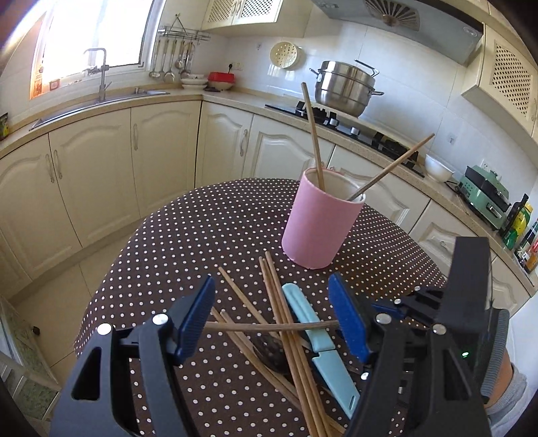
Q1. Estimate the pink cup seen at (321, 221)'s real width, not how big it looks in the image. In m, please.
A1. 0.076

Q2. Tell me the actual length of the pink cup seen at (321, 221). In m, please.
A2. 0.137

Q3. Distance of the steel pot seen at (346, 87) relative to the pink cup seen at (321, 221)? In m, please.
A3. 0.860

Q4. Depth estimate for the steel pot seen at (346, 87), please. In m, please.
A4. 0.746

Q5. Measure the polka-dot table seen at (201, 219) to the teal knife seen at (316, 332), straight line. In m, please.
A5. 0.220

